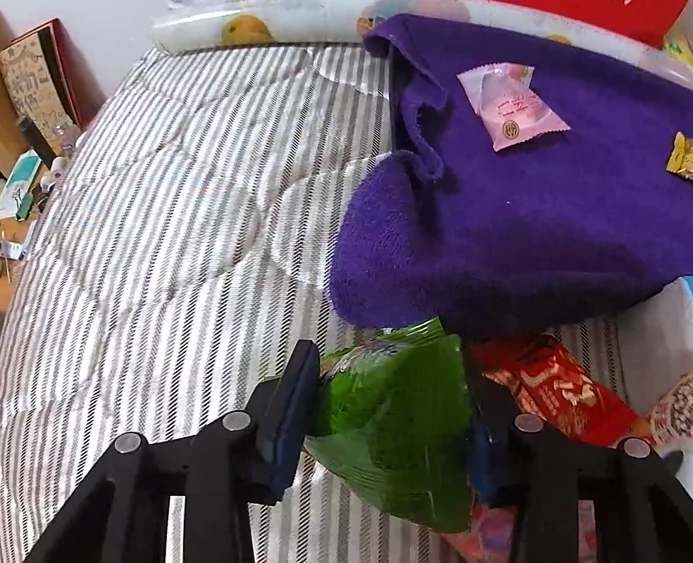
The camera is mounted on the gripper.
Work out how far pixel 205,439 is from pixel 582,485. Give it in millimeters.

Approx. 84 mm

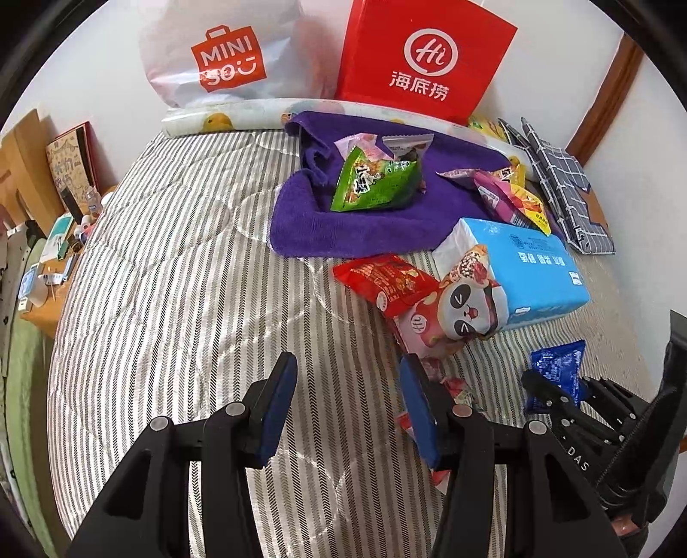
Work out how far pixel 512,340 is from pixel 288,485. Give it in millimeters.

Approx. 220 mm

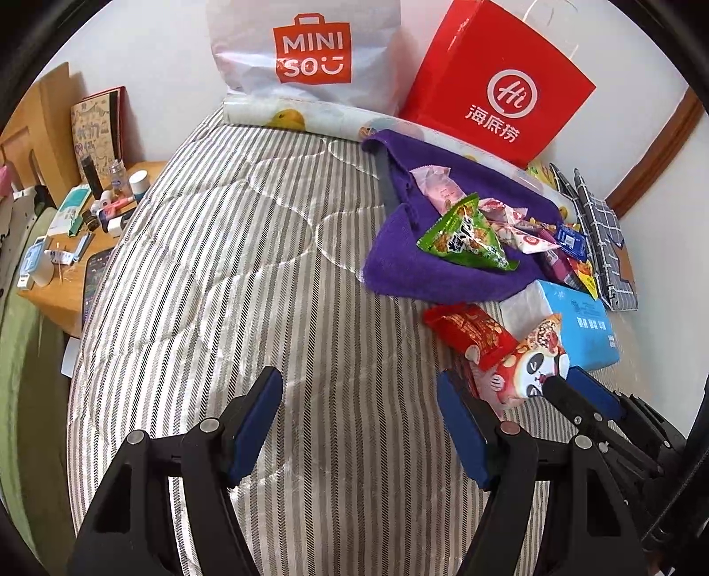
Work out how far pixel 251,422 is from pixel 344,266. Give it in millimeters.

Approx. 156 mm

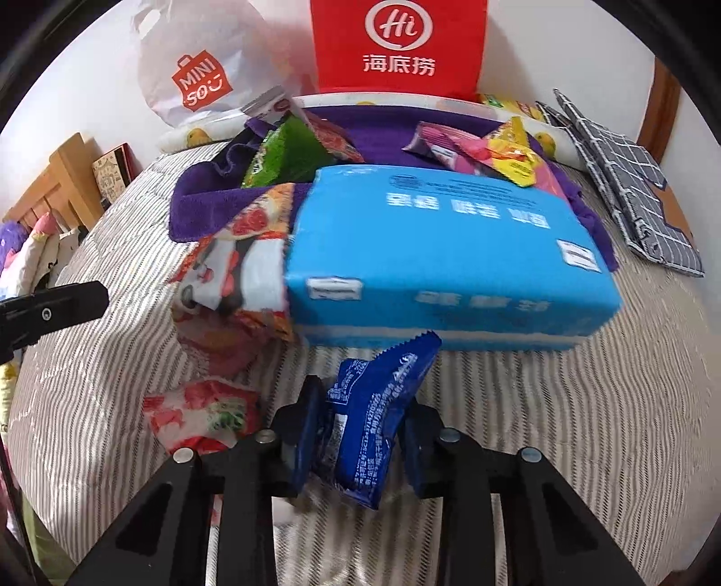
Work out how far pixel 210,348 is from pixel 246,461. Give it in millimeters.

Approx. 67 mm

